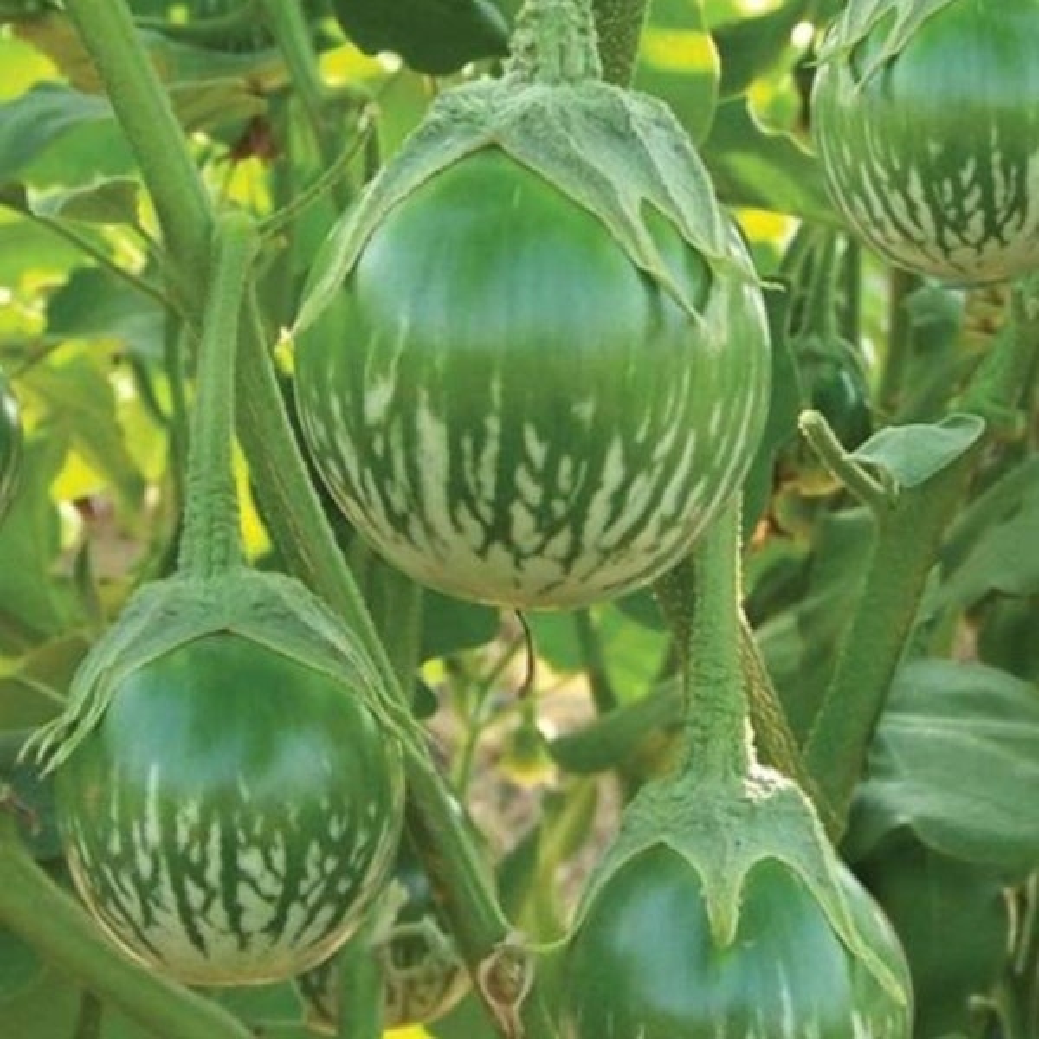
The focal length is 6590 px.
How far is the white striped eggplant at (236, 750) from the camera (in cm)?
82.9
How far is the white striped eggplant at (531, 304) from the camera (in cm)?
78.4
